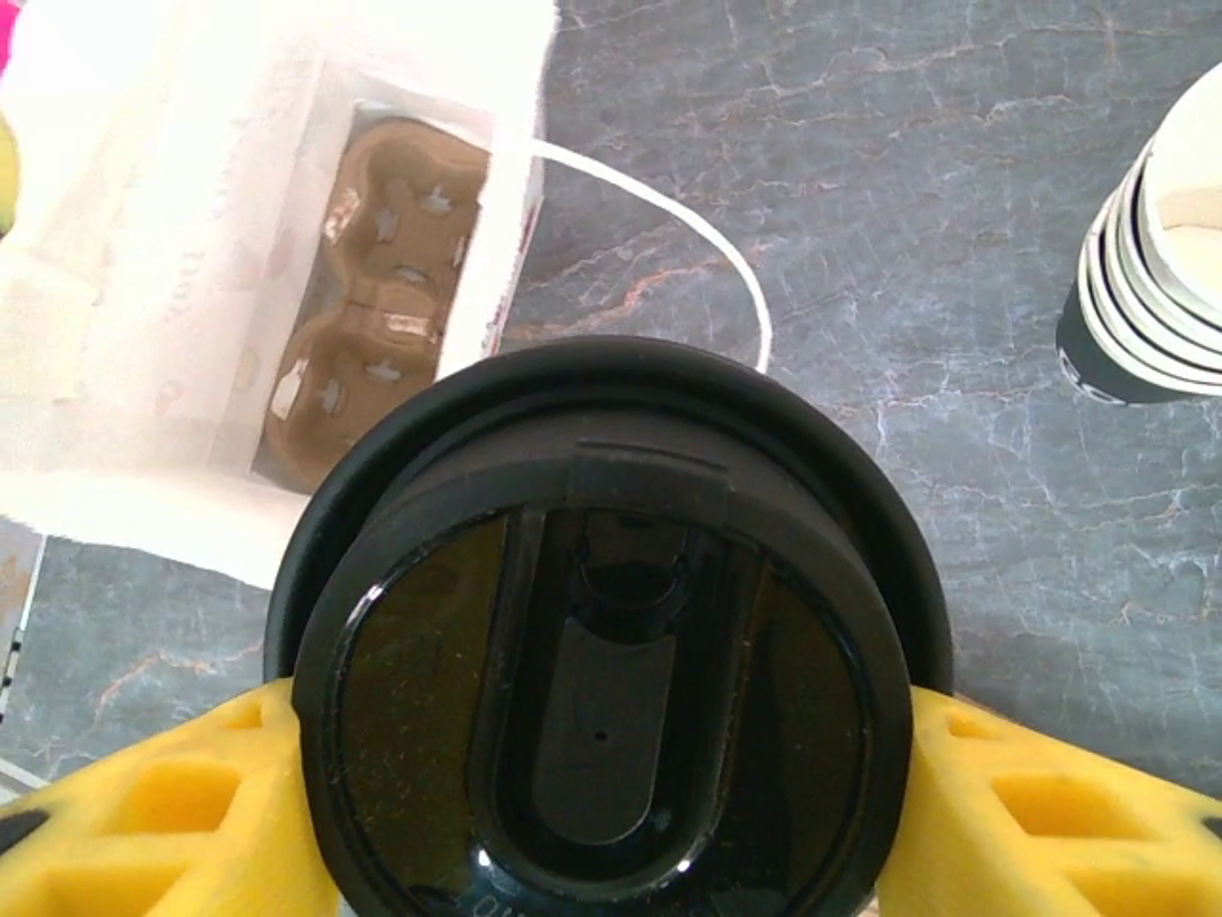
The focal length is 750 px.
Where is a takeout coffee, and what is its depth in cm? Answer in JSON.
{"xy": [602, 650], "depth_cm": 8.3}
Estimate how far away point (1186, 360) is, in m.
0.244
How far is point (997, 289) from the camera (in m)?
0.382
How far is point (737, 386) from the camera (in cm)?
9.5
